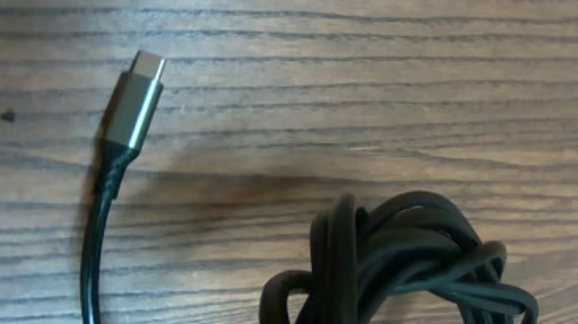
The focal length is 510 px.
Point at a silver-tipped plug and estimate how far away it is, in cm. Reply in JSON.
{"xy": [142, 81], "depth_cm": 15.0}
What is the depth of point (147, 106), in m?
0.151
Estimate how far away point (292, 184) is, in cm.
18.2
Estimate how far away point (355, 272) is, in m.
0.097
